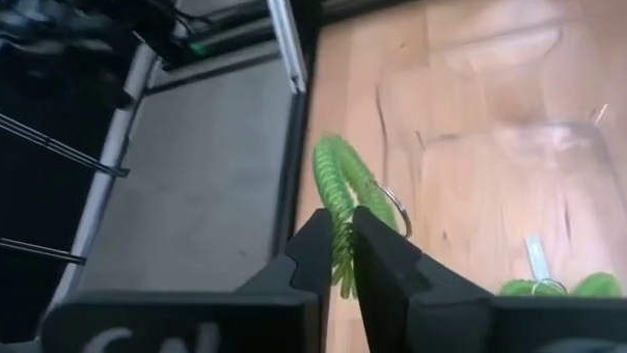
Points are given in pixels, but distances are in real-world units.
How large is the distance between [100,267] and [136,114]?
3.089ft

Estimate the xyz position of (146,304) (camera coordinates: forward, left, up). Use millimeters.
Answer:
(34, 17, -13)

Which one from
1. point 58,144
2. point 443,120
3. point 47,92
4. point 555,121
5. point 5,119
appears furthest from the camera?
point 58,144

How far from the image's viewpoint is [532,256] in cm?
25.8

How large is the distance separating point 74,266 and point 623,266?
6.841 ft

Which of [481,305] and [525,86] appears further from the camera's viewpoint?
[525,86]

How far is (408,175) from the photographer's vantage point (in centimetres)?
32.6

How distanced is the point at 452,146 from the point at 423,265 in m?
0.28

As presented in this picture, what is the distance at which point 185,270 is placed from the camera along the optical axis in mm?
1385

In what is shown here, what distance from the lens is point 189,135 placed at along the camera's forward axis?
1745 mm

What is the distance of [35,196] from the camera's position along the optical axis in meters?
1.58

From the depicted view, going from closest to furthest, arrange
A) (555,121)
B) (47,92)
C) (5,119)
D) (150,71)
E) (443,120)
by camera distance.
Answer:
1. (555,121)
2. (443,120)
3. (47,92)
4. (5,119)
5. (150,71)

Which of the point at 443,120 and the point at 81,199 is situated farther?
the point at 81,199

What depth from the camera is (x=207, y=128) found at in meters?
1.71

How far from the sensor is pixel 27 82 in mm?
384

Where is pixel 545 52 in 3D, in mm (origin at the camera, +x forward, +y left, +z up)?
(320, -222, 119)

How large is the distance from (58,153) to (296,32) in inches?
71.97

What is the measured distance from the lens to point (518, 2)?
356 millimetres

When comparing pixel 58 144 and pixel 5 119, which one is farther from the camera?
pixel 58 144

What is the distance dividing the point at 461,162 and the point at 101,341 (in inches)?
12.57

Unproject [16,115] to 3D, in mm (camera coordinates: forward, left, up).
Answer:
(1553, 1408, 288)

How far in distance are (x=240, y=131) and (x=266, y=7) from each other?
3.764 feet

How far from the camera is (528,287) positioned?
0.25m
